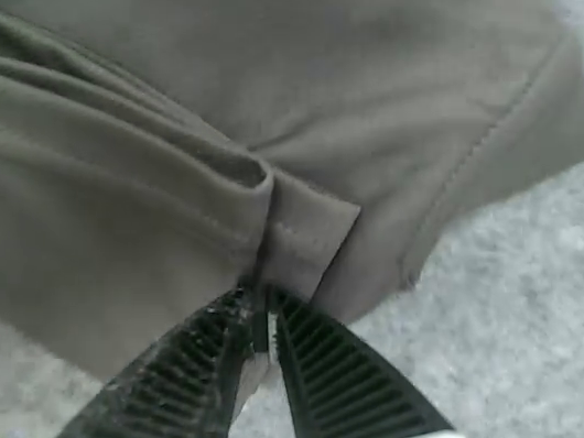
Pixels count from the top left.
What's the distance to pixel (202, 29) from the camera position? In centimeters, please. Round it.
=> roughly 12 cm
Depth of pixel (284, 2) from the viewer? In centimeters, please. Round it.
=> roughly 11 cm
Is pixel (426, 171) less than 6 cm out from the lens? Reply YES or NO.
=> NO
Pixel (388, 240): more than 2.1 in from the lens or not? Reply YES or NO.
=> YES
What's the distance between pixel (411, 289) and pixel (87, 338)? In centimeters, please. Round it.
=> roughly 10 cm
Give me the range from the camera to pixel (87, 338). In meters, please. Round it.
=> roughly 0.15 m
